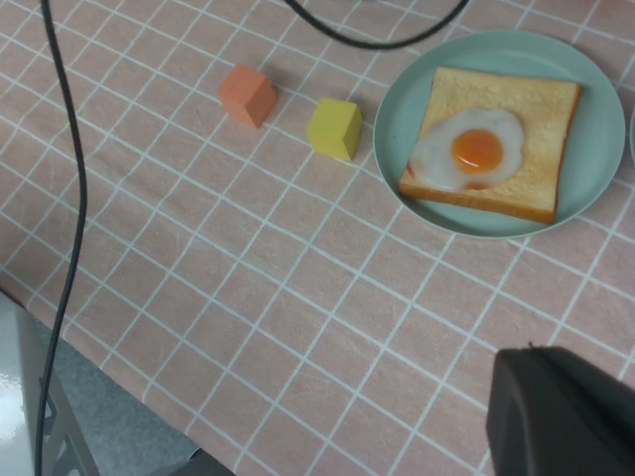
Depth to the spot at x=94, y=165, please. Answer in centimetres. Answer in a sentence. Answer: The spot at x=94, y=165 has a depth from the camera of 57.7 centimeters.
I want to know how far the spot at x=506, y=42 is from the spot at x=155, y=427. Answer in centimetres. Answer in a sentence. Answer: The spot at x=506, y=42 and the spot at x=155, y=427 are 109.7 centimeters apart.
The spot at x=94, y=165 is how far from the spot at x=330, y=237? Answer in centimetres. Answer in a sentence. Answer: Going straight from the spot at x=330, y=237 to the spot at x=94, y=165 covers 25.0 centimeters.
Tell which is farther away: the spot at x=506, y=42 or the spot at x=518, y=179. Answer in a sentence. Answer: Of the spot at x=506, y=42 and the spot at x=518, y=179, the camera is farther from the spot at x=506, y=42.
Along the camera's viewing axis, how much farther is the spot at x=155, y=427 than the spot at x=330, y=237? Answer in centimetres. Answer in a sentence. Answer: How much farther the spot at x=155, y=427 is than the spot at x=330, y=237 from the camera: 79.9 centimeters.
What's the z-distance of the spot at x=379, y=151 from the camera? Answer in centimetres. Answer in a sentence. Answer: The camera sees the spot at x=379, y=151 at a depth of 49.8 centimeters.
